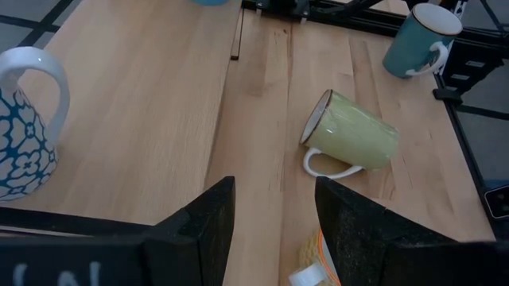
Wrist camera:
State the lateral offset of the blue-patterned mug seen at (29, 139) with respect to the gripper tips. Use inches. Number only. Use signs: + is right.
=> -6.3
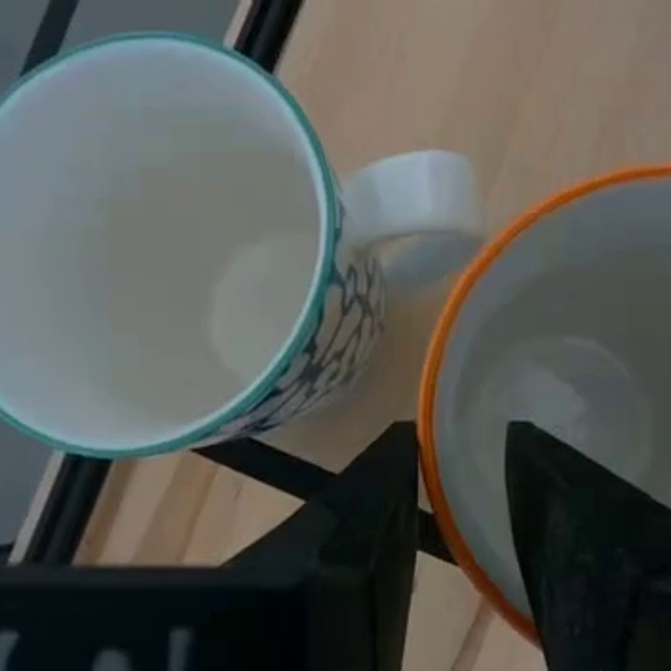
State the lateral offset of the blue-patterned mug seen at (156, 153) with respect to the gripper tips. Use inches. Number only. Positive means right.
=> -2.6
